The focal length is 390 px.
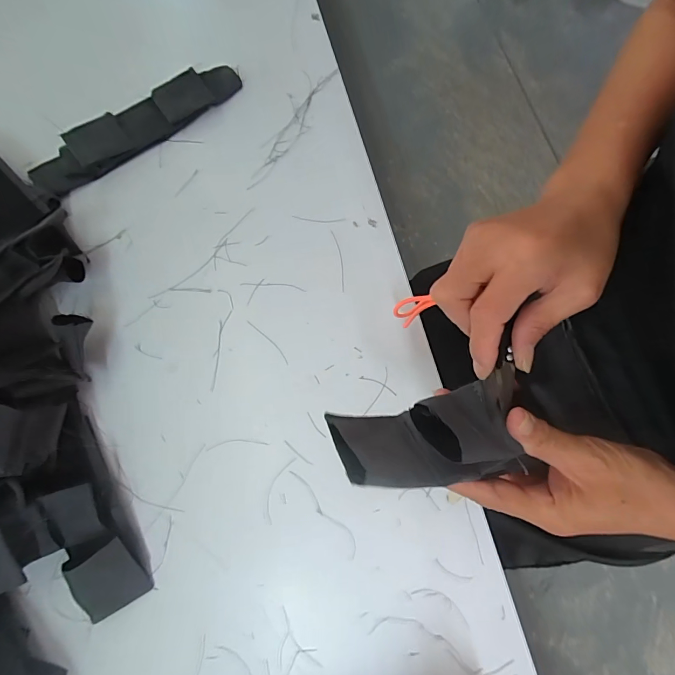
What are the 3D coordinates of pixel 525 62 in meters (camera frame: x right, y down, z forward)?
(0.644, -0.943, 1.320)

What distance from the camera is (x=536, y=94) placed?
1.31 meters

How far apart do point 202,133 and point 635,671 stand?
145.3 centimetres

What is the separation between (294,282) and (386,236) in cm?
9.9

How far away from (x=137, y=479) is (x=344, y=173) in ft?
1.10

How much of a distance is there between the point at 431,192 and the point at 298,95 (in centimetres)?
95.8

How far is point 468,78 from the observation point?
51.07 inches

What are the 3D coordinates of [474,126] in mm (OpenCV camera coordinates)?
(460, -707, 1291)

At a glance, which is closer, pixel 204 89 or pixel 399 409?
pixel 399 409

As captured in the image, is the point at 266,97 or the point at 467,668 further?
the point at 266,97

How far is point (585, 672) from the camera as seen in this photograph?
3.068ft

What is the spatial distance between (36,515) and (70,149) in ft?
1.12

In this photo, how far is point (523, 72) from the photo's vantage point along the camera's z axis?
4.309 ft

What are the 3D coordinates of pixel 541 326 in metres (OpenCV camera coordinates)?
(0.113, -0.006, 0.214)

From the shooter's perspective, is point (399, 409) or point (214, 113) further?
point (214, 113)

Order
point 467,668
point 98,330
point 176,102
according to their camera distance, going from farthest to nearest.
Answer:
point 176,102 > point 98,330 > point 467,668

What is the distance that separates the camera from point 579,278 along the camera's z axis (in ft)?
0.66

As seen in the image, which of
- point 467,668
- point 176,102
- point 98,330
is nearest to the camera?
point 467,668

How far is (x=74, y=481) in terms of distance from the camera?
29.0 cm

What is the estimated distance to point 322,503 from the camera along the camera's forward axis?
12.19 inches

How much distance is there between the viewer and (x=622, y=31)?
1.36 metres

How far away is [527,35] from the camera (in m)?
1.32

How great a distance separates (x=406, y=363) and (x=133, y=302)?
0.847 feet
